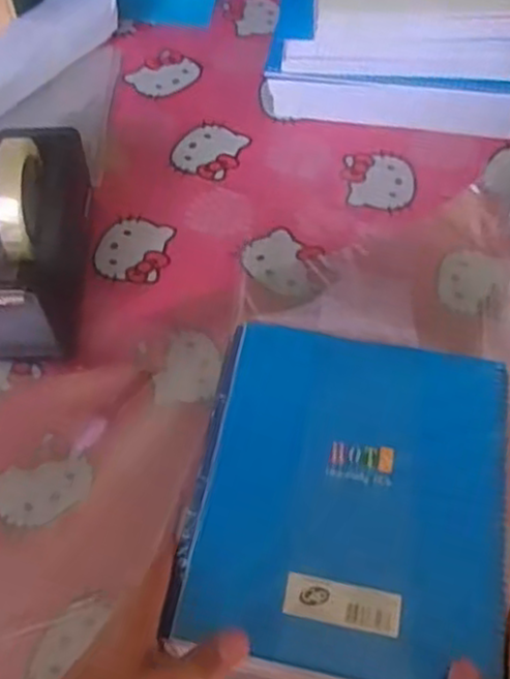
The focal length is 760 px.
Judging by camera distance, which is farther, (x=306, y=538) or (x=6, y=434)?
(x=6, y=434)

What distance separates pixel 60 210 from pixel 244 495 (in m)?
0.327

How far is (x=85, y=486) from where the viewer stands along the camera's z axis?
0.587 meters

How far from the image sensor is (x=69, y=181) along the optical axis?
2.265ft

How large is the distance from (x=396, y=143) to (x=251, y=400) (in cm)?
39.7

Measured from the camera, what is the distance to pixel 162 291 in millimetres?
704

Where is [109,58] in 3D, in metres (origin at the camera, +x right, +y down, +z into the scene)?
(-0.178, -0.341, 0.914)

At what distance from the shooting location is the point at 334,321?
24.48 inches

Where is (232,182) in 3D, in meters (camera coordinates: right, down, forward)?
(-0.025, -0.163, 0.791)

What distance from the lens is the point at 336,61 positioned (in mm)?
776

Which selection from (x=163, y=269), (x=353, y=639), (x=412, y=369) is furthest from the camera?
(x=163, y=269)

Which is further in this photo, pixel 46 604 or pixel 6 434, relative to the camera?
pixel 6 434

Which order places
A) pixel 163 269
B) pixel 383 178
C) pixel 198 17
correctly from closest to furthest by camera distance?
1. pixel 163 269
2. pixel 383 178
3. pixel 198 17

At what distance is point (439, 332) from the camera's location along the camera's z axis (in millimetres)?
680

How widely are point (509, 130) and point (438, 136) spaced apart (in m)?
0.070

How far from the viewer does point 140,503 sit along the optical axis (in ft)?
1.904

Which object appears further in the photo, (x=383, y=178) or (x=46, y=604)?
(x=383, y=178)

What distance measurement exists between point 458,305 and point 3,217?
0.405 metres

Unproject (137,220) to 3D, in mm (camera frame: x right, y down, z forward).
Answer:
(-118, -119, 750)

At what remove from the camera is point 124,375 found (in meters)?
0.648

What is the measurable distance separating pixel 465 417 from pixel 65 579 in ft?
1.031

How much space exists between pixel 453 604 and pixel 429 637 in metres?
0.027

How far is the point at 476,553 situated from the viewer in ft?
1.650
